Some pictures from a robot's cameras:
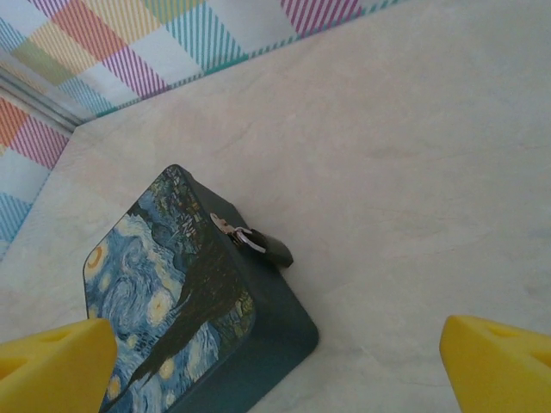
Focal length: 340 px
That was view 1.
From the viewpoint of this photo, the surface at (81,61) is 58.6 cm away.
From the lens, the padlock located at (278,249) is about 26.4 cm away.
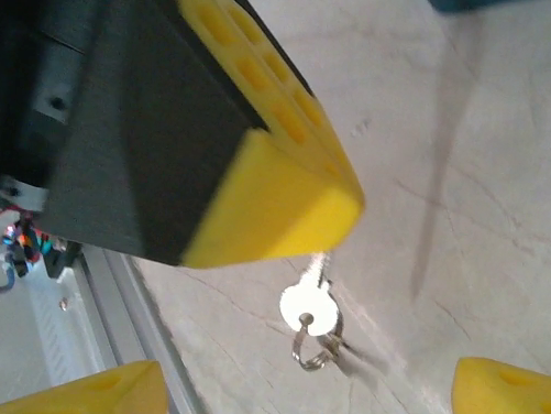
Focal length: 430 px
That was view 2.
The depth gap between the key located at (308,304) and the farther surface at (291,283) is 8.7 cm.
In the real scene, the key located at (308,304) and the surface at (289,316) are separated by 0.7 cm, point to point.
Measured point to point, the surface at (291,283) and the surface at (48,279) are 28.2 cm apart.
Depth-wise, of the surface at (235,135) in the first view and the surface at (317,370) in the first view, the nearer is the surface at (317,370) in the first view.
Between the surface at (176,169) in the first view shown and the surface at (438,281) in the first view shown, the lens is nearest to the surface at (438,281) in the first view shown.
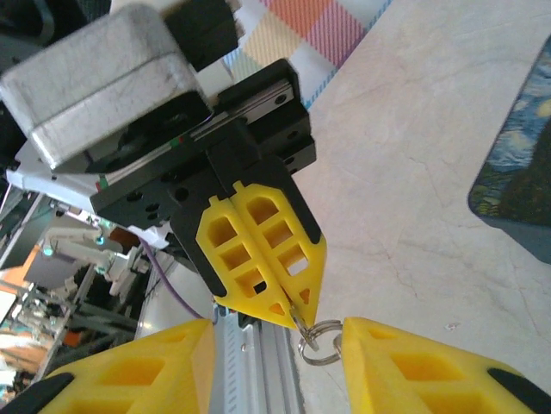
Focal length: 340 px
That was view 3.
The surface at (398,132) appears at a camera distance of 40.1 cm.
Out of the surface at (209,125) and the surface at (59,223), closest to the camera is the surface at (209,125).
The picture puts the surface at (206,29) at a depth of 8.9 cm.
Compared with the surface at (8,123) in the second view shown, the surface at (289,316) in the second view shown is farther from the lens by 2.9 cm.
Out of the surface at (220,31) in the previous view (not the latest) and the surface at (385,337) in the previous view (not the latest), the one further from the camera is the surface at (385,337) in the previous view (not the latest).
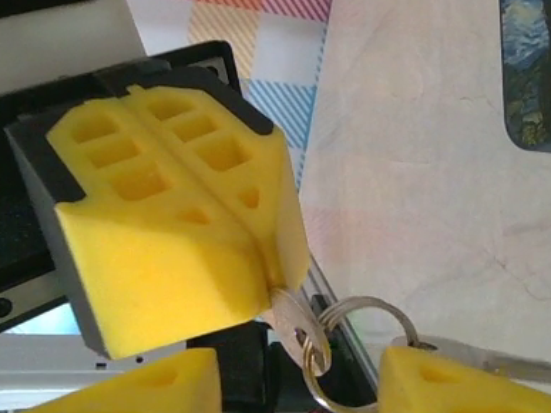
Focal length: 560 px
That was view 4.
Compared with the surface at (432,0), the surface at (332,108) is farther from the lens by 21.5 cm.
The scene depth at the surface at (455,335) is 35.0 cm.
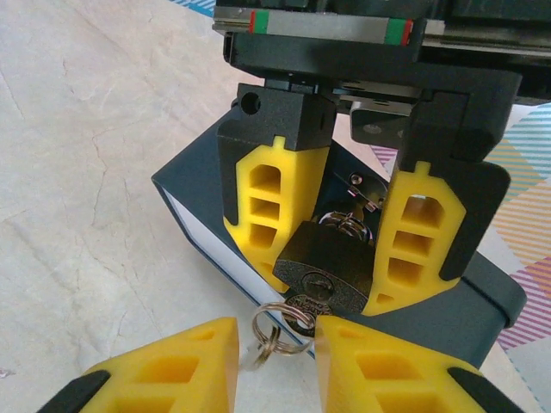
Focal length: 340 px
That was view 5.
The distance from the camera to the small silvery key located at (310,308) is 12.7 cm.
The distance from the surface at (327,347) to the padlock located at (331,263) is 3.9 cm.
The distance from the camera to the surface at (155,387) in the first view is 19.0 cm.
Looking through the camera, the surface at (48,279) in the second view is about 39.3 cm away.
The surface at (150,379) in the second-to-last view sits 8.2 cm from the camera.
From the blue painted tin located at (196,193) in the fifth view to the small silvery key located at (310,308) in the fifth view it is 7.5 cm.
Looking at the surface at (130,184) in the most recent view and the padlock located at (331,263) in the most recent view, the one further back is the surface at (130,184) in the most recent view.
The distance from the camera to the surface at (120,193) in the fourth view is 10.7 cm.
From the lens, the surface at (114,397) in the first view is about 20.5 cm away.
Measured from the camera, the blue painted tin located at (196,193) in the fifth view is 16.1 cm away.
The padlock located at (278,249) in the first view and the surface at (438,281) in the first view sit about 11.4 cm from each other.
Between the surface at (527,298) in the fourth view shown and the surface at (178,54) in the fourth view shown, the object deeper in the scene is the surface at (527,298) in the fourth view shown.
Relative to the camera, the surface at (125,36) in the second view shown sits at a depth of 7.5 cm.
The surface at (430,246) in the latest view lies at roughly 9.9 cm from the camera.
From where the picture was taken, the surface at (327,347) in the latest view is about 7.7 cm away.
